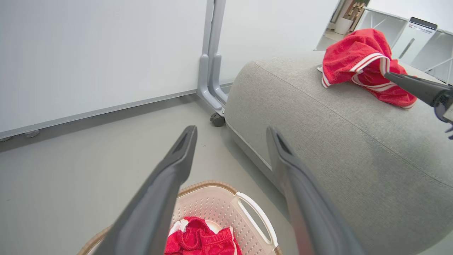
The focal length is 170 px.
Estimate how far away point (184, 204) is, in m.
0.36
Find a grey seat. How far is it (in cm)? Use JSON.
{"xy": [372, 145], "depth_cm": 29.6}
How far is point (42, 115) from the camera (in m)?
0.47
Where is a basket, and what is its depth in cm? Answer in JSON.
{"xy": [210, 200], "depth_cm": 38.5}
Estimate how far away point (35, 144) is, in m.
0.50
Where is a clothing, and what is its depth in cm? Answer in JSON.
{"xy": [357, 62], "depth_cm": 31.6}
